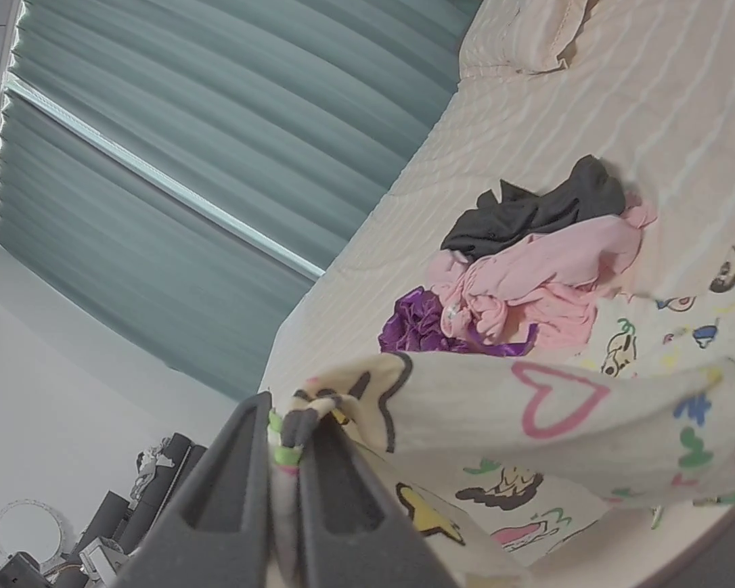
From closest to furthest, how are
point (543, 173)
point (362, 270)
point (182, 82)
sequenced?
point (543, 173) → point (362, 270) → point (182, 82)

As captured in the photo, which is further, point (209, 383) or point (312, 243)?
point (209, 383)

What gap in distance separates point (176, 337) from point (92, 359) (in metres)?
0.723

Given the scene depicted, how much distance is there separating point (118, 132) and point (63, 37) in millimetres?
713

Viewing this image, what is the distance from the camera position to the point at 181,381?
8.696 feet

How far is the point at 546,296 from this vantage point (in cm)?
40.7

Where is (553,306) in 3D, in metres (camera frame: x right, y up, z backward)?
(0.219, -0.020, -0.409)

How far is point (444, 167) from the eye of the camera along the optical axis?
3.226 ft

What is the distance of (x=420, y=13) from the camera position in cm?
130.8

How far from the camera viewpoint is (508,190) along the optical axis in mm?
526

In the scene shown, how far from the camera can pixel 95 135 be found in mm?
1515

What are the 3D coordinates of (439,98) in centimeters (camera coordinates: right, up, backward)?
(38.9, 91.1, -154.5)

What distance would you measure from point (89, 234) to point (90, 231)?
0.026 meters

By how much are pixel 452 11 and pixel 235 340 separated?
2.460m

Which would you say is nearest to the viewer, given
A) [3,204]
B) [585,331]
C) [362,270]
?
[585,331]

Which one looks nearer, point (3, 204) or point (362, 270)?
point (362, 270)

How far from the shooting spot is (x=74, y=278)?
7.112 feet

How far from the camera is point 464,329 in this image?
0.496 meters

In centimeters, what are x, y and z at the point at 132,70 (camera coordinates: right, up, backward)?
(-121.8, 117.9, -132.6)

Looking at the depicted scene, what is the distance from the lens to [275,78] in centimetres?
144.3

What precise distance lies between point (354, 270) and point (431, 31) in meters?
1.166

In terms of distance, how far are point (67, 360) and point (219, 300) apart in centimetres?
136.7

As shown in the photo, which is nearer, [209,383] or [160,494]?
[160,494]
